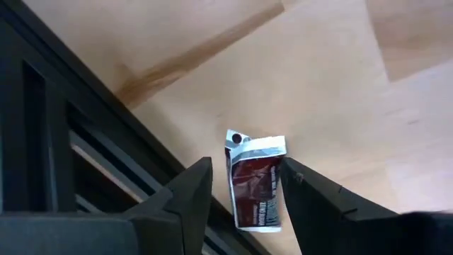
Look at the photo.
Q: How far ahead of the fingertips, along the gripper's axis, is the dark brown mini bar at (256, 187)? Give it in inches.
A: 0.2in.
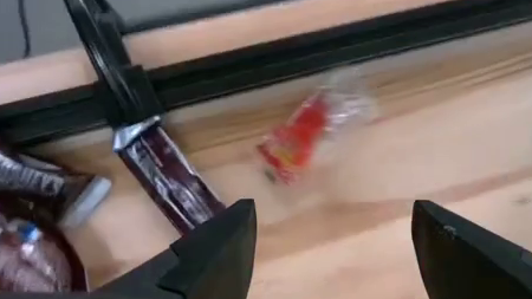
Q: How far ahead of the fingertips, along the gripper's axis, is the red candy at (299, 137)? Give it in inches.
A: 4.3in.
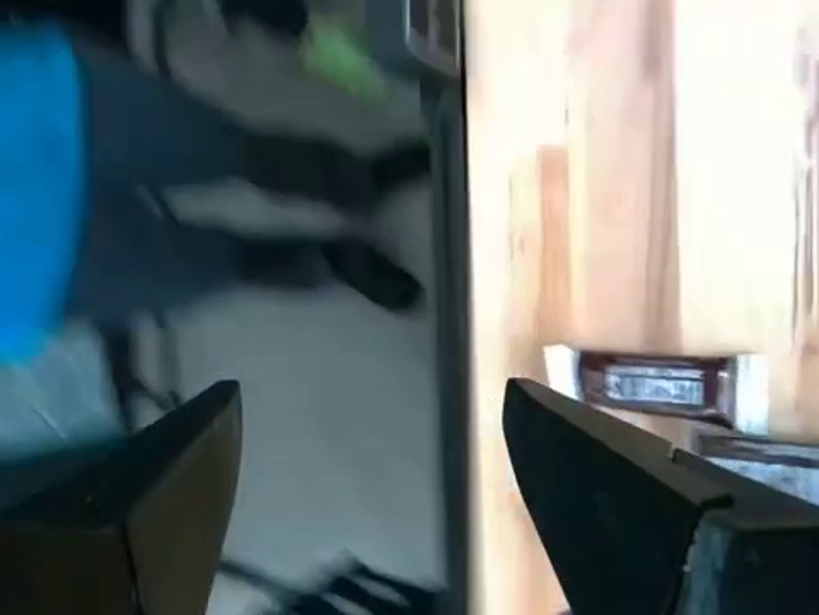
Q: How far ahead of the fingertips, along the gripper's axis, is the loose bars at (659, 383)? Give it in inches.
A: 4.2in.
